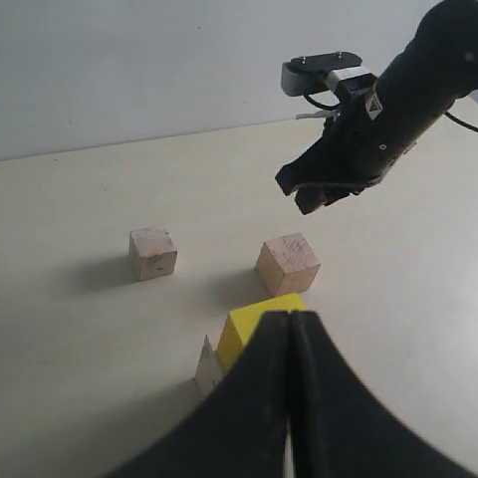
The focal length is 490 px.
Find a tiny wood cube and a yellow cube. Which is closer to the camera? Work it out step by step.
Tiny wood cube: pixel (287, 266), depth ~ 53.1 cm
Yellow cube: pixel (243, 321), depth ~ 36.6 cm
Compare the depths: 36.6 < 53.1
Closer: yellow cube
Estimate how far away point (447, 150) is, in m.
0.88
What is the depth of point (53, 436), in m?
0.41
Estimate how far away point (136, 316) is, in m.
0.50
